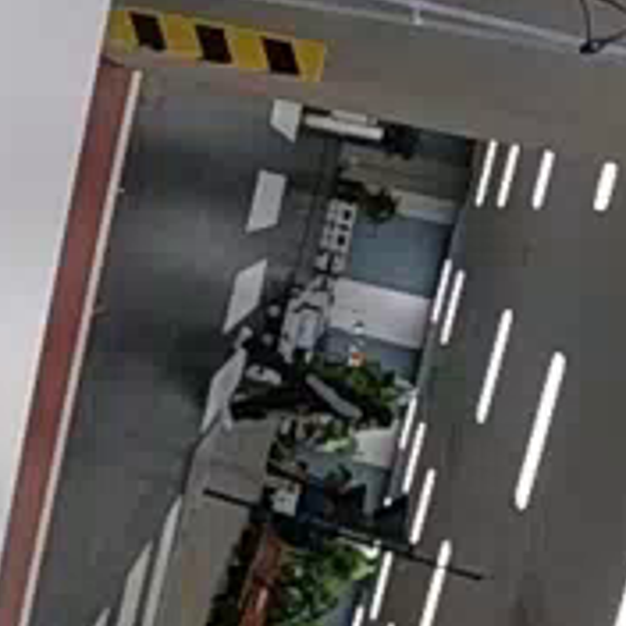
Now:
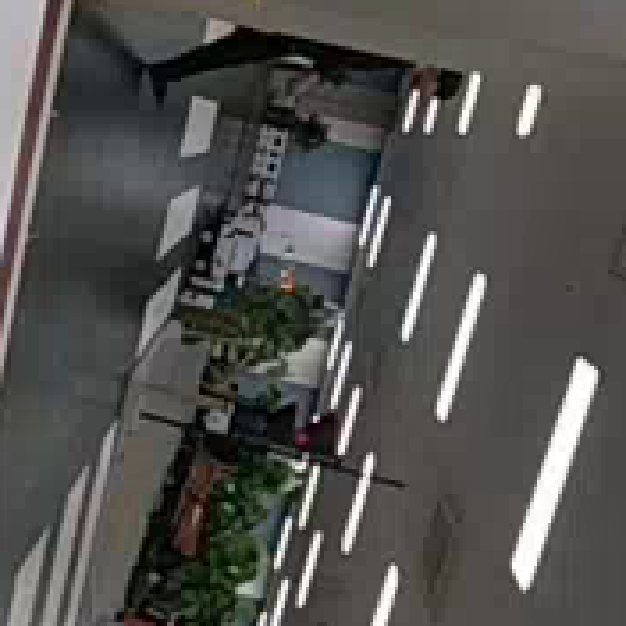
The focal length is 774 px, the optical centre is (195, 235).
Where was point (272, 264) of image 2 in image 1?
[341, 339]
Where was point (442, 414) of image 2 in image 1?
[521, 502]
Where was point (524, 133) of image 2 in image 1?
[601, 208]
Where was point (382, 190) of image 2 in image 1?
[455, 264]
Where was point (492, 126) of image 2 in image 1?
[568, 200]
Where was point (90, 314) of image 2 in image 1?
[153, 387]
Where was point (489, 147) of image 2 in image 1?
[565, 222]
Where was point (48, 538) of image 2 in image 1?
[107, 619]
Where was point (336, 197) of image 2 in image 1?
[407, 271]
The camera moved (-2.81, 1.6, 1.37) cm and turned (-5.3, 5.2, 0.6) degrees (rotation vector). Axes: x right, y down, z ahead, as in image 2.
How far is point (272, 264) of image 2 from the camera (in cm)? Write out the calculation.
Match in image 1: (341, 339)
Lens distortion: small
Without the rotation = (341, 339) rotated by (5.3, -5.2, -0.6) degrees = (269, 265)
Disparity in x = 269 - 272 = -3 px, too small to triangulate
Depth by eye ≈ 1279.0 cm
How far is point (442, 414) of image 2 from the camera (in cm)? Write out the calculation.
Match in image 1: (521, 502)
Lens distortion: small
Without the rotation = (521, 502) rotated by (5.3, -5.2, -0.6) degrees = (436, 414)
Disparity in x = 436 - 442 = -6 px, too small to triangulate
Depth by eye ≈ 631.7 cm
